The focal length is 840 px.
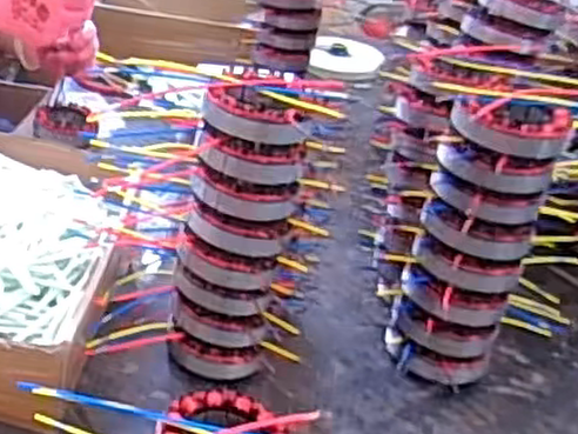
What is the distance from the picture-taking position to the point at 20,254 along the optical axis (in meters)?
0.736

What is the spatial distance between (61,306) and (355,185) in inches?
12.69

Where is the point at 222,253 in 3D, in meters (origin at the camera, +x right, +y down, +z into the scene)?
(-0.056, 0.029, 0.682)

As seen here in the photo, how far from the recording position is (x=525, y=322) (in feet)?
2.808

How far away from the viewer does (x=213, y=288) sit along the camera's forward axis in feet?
2.263

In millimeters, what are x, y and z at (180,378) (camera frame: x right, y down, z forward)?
(-97, 139, 735)

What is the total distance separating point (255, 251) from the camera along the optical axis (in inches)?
26.56

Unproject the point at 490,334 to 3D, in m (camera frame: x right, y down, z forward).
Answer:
(0.167, 0.100, 0.791)

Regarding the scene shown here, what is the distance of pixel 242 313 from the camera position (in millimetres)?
704

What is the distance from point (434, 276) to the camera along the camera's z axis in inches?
30.18

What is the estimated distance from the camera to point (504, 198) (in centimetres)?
73.9

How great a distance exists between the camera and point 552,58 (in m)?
1.067

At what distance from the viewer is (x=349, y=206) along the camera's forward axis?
0.867m
